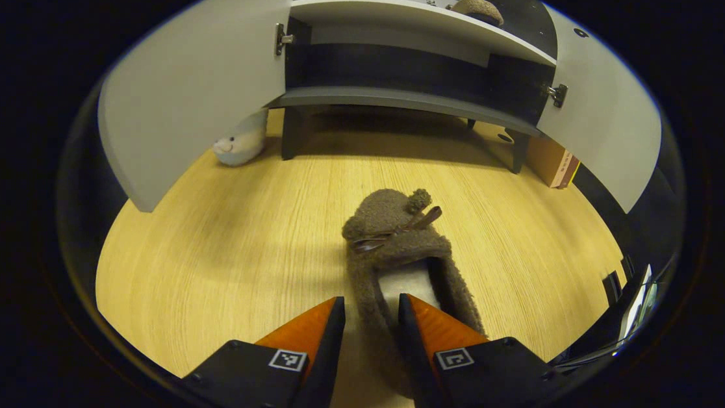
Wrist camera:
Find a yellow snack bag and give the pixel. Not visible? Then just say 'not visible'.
not visible
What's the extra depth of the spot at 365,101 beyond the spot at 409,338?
18.3 centimeters
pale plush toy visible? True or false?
true
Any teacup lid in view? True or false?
false
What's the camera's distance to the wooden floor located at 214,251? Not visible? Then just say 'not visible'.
20.6 centimeters
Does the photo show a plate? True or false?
false
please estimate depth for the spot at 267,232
23.6 centimeters
